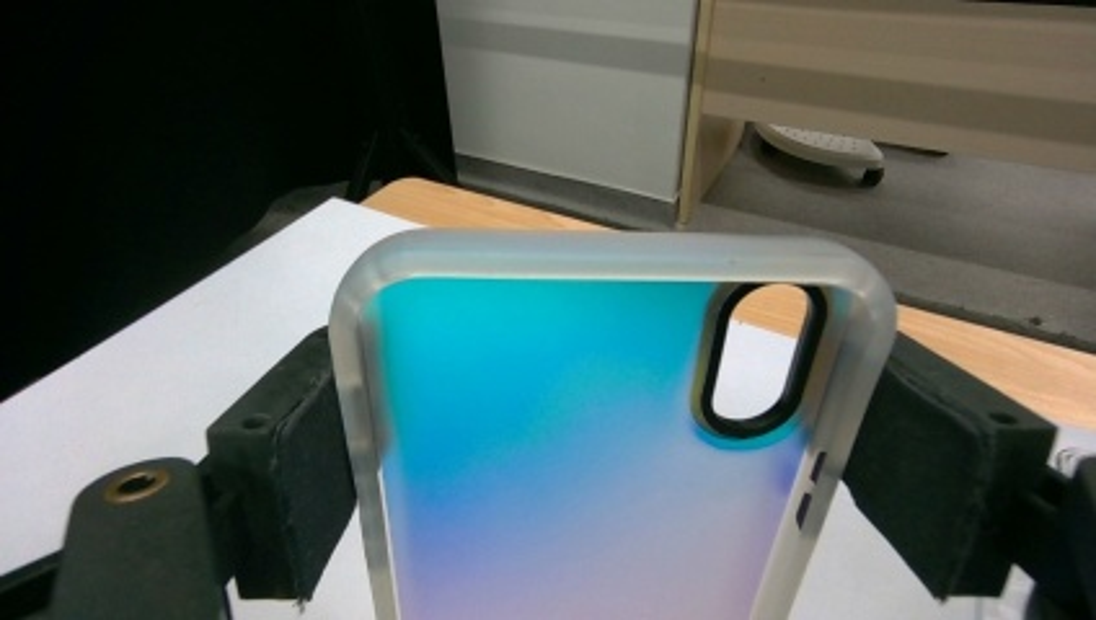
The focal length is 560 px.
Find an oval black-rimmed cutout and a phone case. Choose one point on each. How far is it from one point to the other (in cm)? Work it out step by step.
Oval black-rimmed cutout: at (732, 427), depth ≈ 8.1 cm
Phone case: at (569, 497), depth ≈ 8.4 cm
Gap across the image ≈ 2.6 cm
Depth gap = 8.4 - 8.1 = 0.3 cm
Distance = √(gap across the image² + depth gap²) = √(2.6² + 0.3²) = 2.6 cm
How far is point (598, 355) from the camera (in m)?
0.073
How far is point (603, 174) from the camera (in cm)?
164.0
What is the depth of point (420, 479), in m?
0.080
